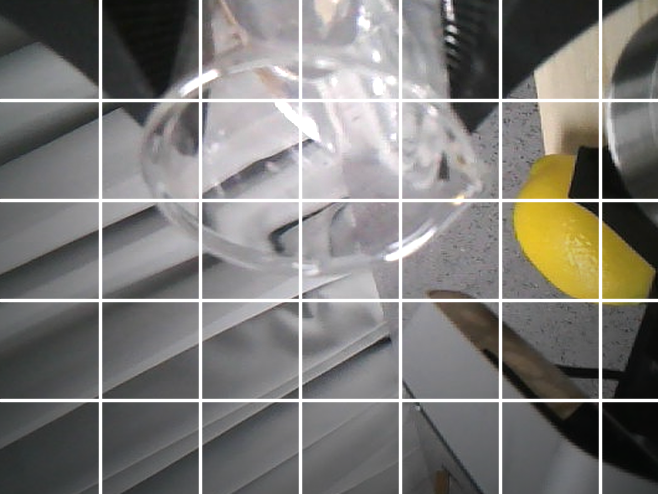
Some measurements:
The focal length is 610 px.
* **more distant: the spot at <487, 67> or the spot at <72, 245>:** the spot at <72, 245>
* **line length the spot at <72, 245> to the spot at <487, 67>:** 22.7 inches
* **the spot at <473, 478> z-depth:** 4.8 inches
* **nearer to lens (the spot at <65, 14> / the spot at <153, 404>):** the spot at <65, 14>
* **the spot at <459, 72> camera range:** 3.5 inches
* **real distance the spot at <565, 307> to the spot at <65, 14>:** 18.0 inches
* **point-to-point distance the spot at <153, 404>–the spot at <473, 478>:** 25.0 inches
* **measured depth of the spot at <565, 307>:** 18.5 inches
